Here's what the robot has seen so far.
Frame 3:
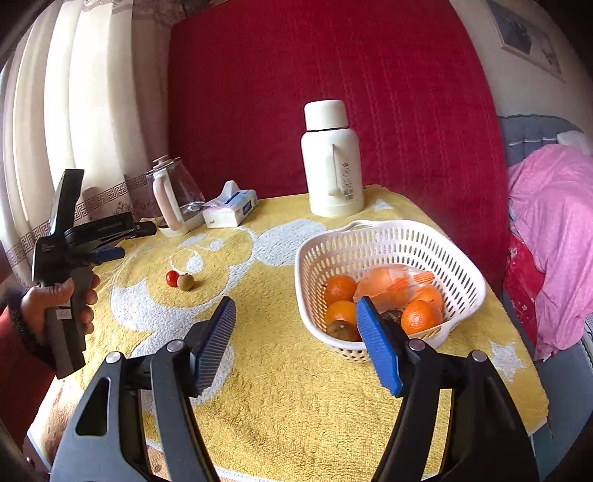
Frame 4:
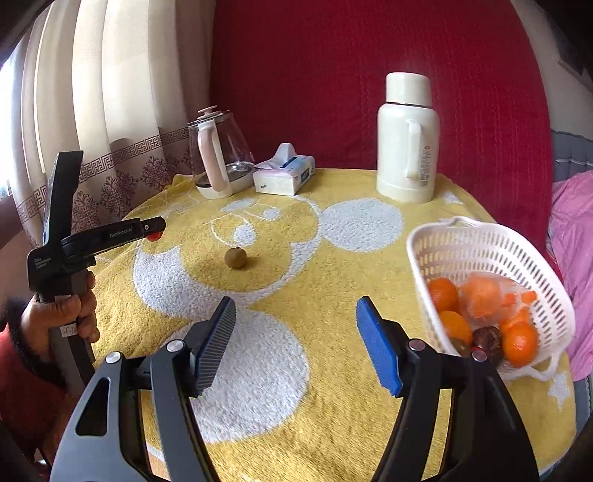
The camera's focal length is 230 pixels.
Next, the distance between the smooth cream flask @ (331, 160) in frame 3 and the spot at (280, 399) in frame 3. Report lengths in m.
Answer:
approx 0.37 m
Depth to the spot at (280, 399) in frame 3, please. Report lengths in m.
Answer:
About 0.17 m from the camera.
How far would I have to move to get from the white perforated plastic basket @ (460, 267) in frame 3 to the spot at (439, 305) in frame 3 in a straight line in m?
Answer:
0.04 m
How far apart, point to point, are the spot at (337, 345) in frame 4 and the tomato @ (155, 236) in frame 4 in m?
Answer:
~0.24 m
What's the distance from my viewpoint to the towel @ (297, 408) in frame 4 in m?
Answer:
The camera is 0.14 m from the towel @ (297, 408) in frame 4.
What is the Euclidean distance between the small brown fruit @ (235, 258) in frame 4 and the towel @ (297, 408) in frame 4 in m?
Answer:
0.19 m or so.
